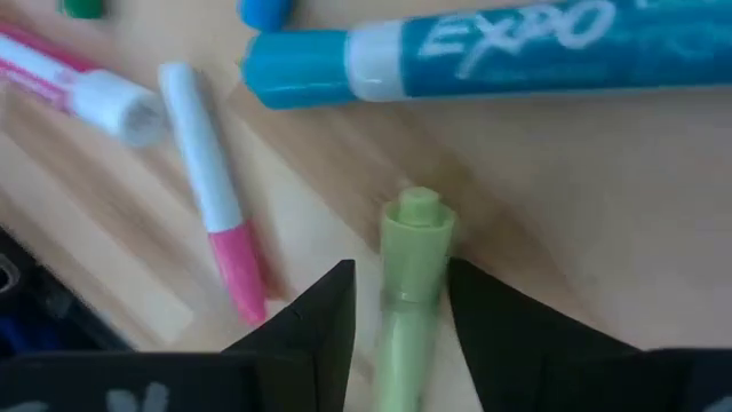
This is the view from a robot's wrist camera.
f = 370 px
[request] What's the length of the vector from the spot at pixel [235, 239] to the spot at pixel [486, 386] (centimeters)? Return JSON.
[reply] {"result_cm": 8}
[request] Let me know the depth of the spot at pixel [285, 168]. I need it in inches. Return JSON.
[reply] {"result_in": 4}
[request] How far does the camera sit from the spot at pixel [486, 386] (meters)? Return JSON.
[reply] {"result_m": 0.08}
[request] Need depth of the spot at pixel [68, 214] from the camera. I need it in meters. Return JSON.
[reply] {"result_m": 0.15}
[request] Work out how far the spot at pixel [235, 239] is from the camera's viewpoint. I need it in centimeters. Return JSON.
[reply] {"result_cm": 12}
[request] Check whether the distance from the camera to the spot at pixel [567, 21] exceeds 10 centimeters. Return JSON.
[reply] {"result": false}
